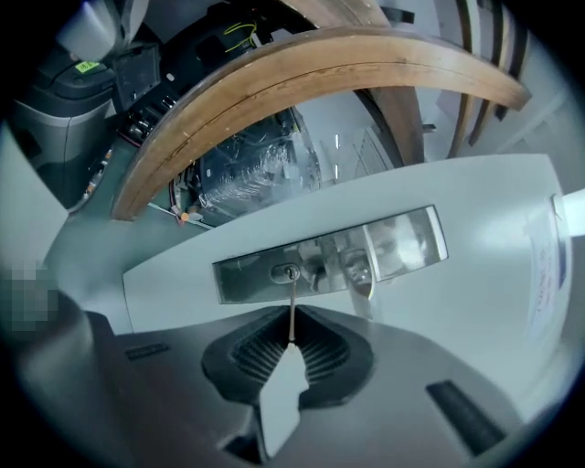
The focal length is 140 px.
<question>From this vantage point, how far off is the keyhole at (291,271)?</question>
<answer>Roughly 166 mm.</answer>
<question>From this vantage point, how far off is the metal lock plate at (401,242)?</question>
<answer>Roughly 136 mm.</answer>
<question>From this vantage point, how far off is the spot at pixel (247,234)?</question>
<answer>Roughly 197 mm.</answer>
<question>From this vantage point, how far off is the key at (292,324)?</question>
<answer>Roughly 97 mm.</answer>
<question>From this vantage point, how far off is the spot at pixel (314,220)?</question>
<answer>Roughly 174 mm.</answer>
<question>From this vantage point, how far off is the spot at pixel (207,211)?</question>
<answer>Roughly 930 mm.</answer>
